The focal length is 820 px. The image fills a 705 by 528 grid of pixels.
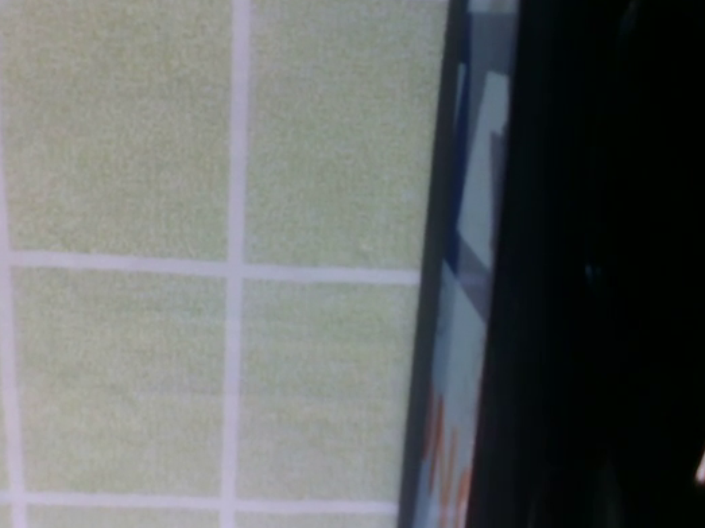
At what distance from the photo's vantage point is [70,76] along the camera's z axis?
0.131 meters

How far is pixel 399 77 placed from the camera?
13.5 cm

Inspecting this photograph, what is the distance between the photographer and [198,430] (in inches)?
5.89

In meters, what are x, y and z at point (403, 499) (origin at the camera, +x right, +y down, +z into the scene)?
(0.010, 0.045, 0.156)

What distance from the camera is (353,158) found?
0.138m

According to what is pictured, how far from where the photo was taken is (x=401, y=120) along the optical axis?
13.7 cm

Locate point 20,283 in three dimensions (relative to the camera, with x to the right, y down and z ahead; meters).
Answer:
(-0.056, 0.003, 0.140)

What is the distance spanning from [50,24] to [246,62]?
3.0cm

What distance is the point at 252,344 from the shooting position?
0.478 ft

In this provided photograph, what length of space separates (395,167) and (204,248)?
0.116 ft

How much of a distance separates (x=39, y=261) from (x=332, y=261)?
50 millimetres

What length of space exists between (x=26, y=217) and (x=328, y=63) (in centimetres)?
5.6

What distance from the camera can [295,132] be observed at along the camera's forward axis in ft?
0.447

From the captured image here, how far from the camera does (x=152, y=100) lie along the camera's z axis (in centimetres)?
13.3

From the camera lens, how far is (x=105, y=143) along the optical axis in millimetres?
134

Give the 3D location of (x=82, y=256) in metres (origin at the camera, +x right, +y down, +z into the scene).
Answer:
(-0.046, -0.001, 0.139)

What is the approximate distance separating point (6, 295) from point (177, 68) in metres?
0.049

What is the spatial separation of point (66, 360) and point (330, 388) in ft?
0.155
